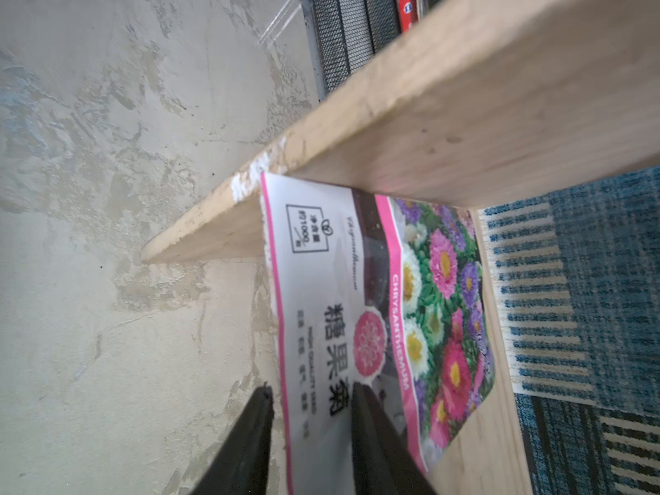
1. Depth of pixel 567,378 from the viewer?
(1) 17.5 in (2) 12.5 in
2
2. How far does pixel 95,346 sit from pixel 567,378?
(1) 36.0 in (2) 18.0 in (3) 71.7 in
2
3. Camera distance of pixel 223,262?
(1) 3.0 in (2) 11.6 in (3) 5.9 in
2
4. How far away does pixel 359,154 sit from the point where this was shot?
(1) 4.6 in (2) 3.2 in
2
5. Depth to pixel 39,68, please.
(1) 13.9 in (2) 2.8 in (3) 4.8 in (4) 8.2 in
4
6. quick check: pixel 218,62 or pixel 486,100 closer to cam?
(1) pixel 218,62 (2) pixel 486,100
2
